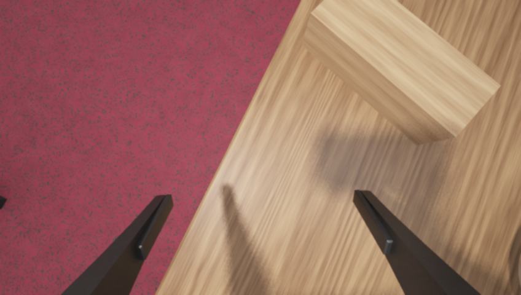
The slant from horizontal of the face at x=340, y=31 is 0°.
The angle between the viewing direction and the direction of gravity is 7°.
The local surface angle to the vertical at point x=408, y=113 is 0°.
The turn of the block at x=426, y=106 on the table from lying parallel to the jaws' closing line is 45°.
